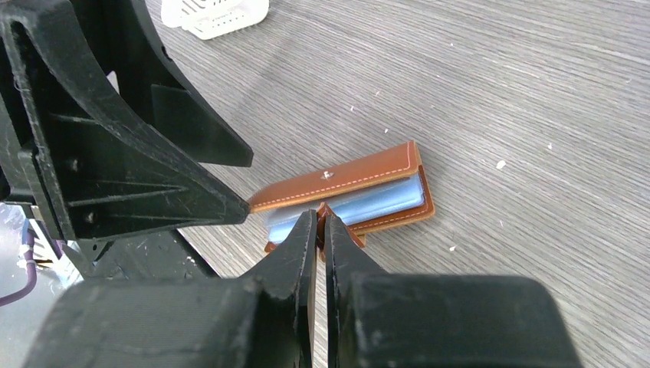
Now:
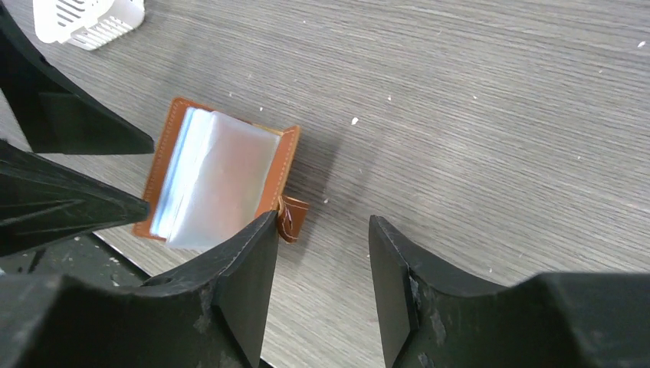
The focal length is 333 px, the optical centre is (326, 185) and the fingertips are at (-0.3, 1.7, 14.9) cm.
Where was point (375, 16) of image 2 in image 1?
[542, 50]
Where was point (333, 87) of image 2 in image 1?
[478, 121]
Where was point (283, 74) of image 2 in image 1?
[419, 98]
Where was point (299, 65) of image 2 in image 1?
[439, 91]
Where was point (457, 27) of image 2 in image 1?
out of view
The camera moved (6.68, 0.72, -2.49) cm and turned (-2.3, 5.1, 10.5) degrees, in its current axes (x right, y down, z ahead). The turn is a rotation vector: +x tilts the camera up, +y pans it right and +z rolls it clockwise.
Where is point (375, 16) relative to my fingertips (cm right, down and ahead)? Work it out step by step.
Match in image 1: (542, 50)
Lens distortion: small
With the camera's turn undone = (542, 50) rotated by (2.3, -5.1, -10.5) degrees = (478, 8)
Disparity in x = 478 − 375 = 103 px
Pixels from centre = 478 − 326 = 152 px
Depth = (focal length × move right − pixels from centre × move ahead) / disparity = (333 × 6.68 − 152 × (-2.49)) / 103 = (2224.44 − (-378.48)) / 103 = 2602.92 / 103 = 25.3 cm
Right of the camera = (x − centre x) × depth / focal length = (375 − 326) × 25.3 / 333 = 3.7 cm
Down from the camera = (y − centre y) × depth / focal length = (16 − 185) × 25.3 / 333 = -12.8 cm
From the fingertips = (right, down, depth) − fingertips = (3.7, -12.8, 25.3) − (-0.3, 1.7, 14.9) = (4.0, -14.5, 10.4) cm
Between the fingers? no
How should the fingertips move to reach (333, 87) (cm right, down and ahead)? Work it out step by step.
Match in image 1: (478, 121)
Lens distortion: small
With the camera's turn undone = (478, 121) rotated by (2.3, -5.1, -10.5) degrees = (430, 86)
Disparity in x = 430 − 333 = 97 px
Pixels from centre = 430 − 326 = 104 px
Depth = (focal length × move right − pixels from centre × move ahead) / disparity = (333 × 6.68 − 104 × (-2.49)) / 97 = (2224.44 − (-258.96)) / 97 = 2483.4 / 97 = 25.6 cm
Right of the camera = (x − centre x) × depth / focal length = (333 − 326) × 25.6 / 333 = 0.5 cm
Down from the camera = (y − centre y) × depth / focal length = (87 − 185) × 25.6 / 333 = -7.5 cm
From the fingertips = (right, down, depth) − fingertips = (0.5, -7.5, 25.6) − (-0.3, 1.7, 14.9) = (0.8, -9.2, 10.7) cm
Between the fingers? no
